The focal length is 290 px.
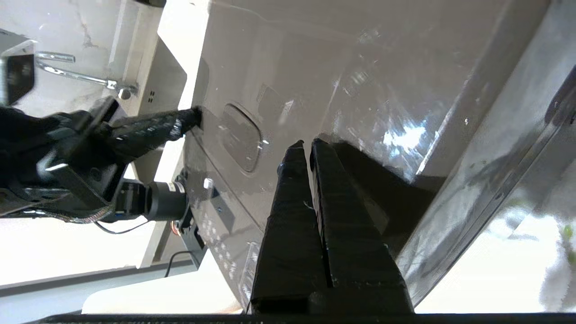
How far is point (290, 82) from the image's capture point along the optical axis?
0.592ft

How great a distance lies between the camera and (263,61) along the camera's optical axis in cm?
20.2

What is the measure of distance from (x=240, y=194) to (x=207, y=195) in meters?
0.063

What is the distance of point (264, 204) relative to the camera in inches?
7.57

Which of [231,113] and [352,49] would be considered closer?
[352,49]

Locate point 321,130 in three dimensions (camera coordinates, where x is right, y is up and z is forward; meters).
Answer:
(0.017, 0.018, 0.158)

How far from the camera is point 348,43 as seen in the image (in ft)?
0.472

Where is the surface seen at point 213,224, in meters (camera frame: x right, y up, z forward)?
(-0.067, -0.053, 0.254)

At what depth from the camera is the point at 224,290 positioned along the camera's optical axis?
1.341ft

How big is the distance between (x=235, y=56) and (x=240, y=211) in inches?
4.83

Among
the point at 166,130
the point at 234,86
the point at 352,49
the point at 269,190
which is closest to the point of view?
the point at 352,49

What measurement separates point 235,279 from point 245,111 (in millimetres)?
127

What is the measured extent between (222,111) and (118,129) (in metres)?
0.107

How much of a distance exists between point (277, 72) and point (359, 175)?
0.314 ft

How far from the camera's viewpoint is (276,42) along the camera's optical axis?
19.1cm

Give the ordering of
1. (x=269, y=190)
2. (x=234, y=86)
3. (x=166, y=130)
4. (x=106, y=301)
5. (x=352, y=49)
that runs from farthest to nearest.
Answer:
(x=106, y=301)
(x=166, y=130)
(x=234, y=86)
(x=269, y=190)
(x=352, y=49)

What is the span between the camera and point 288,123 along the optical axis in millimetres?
179

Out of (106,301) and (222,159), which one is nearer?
(222,159)

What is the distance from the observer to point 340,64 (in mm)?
148

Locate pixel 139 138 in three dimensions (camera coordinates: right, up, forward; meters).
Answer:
(-0.142, 0.023, 0.271)

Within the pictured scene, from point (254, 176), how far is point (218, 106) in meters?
0.083

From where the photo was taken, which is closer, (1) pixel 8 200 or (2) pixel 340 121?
(2) pixel 340 121

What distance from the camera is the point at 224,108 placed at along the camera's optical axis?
0.244 m
